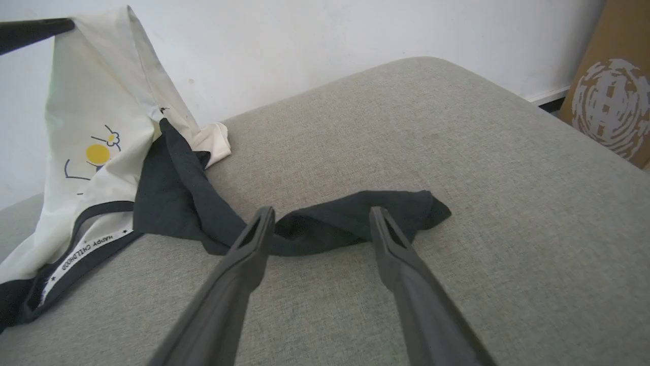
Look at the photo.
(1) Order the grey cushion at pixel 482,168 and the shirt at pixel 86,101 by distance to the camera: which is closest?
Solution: grey cushion
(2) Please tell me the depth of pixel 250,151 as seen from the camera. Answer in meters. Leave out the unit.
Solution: 0.30
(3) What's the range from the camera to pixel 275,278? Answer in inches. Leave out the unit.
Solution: 7
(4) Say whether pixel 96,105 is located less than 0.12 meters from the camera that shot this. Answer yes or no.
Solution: No.
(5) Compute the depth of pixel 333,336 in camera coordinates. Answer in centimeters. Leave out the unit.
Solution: 15
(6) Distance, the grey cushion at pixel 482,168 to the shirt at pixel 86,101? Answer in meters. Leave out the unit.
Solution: 0.40
